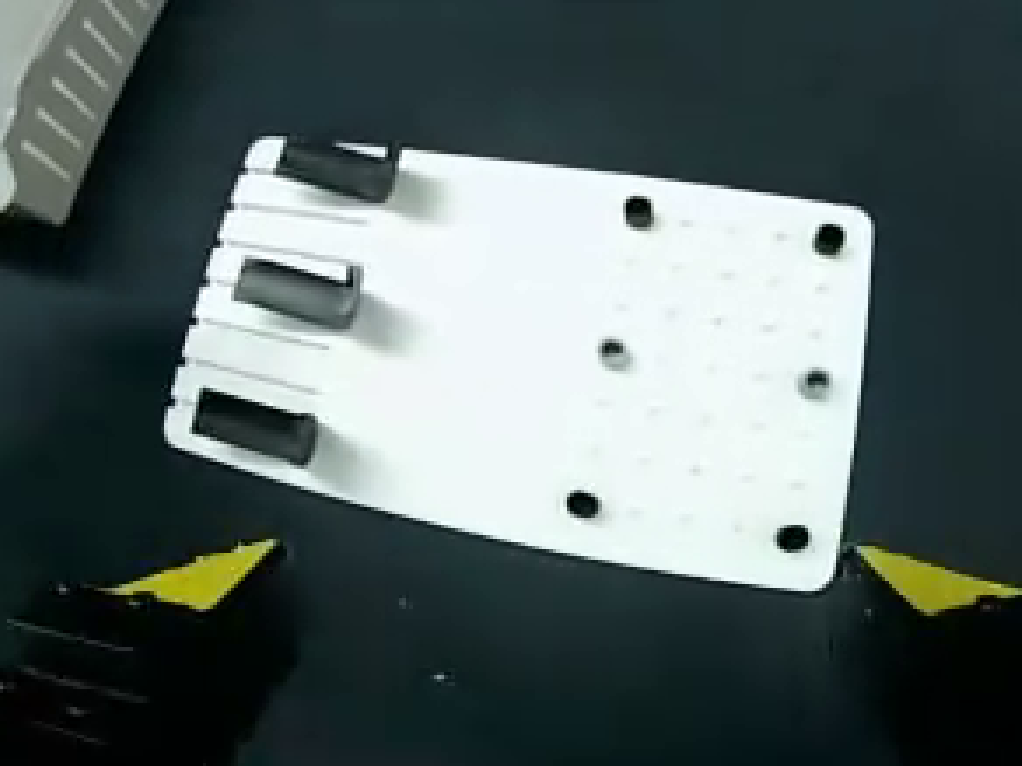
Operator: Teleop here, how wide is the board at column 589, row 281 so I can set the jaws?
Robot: 15.8 centimetres
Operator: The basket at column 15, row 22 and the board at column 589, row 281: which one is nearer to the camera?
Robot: The board
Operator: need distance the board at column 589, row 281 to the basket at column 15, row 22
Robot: 52.3 centimetres
